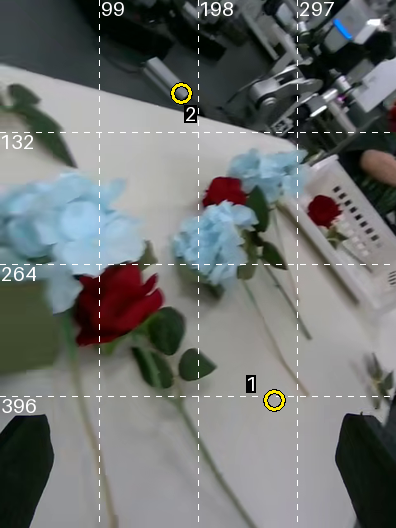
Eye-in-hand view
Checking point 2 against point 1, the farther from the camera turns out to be point 2.
